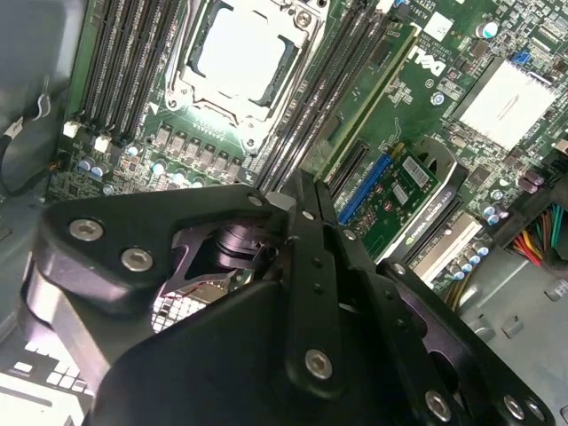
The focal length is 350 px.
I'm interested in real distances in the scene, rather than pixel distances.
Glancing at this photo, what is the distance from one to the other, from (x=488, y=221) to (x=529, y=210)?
0.086ft

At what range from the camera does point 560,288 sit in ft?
0.72

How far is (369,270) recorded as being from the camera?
0.12 meters

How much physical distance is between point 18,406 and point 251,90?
0.669 feet

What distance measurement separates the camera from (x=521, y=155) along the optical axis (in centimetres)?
24.1

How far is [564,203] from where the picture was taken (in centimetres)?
21.5

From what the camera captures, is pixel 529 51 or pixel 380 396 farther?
pixel 529 51

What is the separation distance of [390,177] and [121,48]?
0.18 m

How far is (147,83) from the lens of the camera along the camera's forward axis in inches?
8.65

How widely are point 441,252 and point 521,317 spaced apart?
0.215ft

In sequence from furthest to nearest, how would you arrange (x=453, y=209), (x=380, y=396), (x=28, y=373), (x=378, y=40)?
(x=453, y=209) → (x=378, y=40) → (x=28, y=373) → (x=380, y=396)

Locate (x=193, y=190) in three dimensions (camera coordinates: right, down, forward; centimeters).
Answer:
(-2.7, -0.6, 10.5)

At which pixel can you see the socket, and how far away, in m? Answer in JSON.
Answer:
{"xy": [235, 53], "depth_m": 0.206}

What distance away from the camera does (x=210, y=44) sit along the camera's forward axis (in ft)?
0.67

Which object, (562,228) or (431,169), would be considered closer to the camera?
(431,169)

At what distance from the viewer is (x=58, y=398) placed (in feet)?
0.53

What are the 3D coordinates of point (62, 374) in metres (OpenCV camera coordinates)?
(-0.108, 0.080, 0.170)

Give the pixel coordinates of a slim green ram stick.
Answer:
(373, 98)

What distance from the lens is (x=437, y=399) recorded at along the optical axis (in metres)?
0.07
